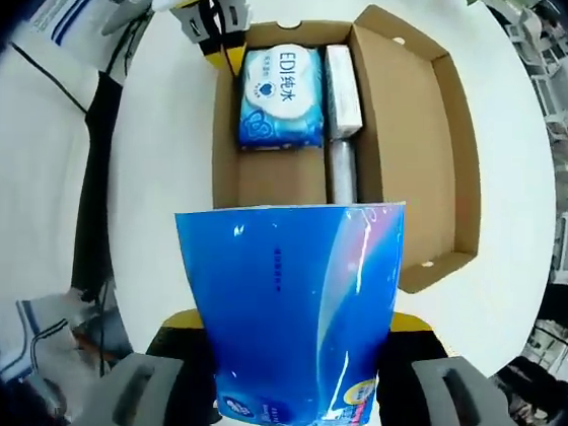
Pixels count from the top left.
**the depth at the blue soft tissue pack near (294, 314)?**
2.6 in

**Need depth of the shoe box near (411, 152) from the camera.**
7.4 in

**Out of the white worktop near (167, 172) and the surface at (317, 222), which is closer in?**
the surface at (317, 222)

**Is the surface at (348, 350) nearer than 4 in to the camera or not?**
yes

**Tell which is farther away: the surface at (444, 117) or the surface at (372, 94).**
the surface at (444, 117)

